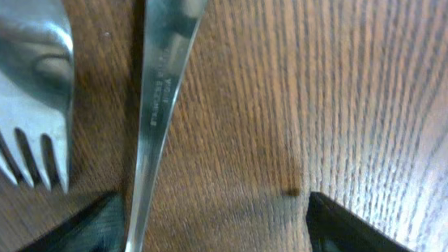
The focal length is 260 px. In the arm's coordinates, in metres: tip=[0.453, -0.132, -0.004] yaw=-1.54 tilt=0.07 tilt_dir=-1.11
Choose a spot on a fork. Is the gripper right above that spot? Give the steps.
Fork: at (14, 38)
Where the gripper would land: (211, 196)
Error right in the picture ≈ -0.045 m
Error up in the picture ≈ 0.060 m
Picture right, in the arm's axes = (cos(yaw), sin(yaw)) = (cos(-1.54), sin(-1.54)) = (0.031, -1.000)
Picture up, in the arm's axes = (-sin(yaw), cos(yaw)) = (1.000, 0.031)
Move = error right × picture right + error up × picture up = -0.045 × (0.031, -1.000) + 0.060 × (1.000, 0.031) = (0.059, 0.047) m
New position = tip + move = (0.453, -0.132) + (0.059, 0.047) = (0.512, -0.085) m
Distance to move = √(0.059² + 0.047²) = 0.075 m
Lined up (within 0.02 m)? 0.075 ≥ 0.02, so no
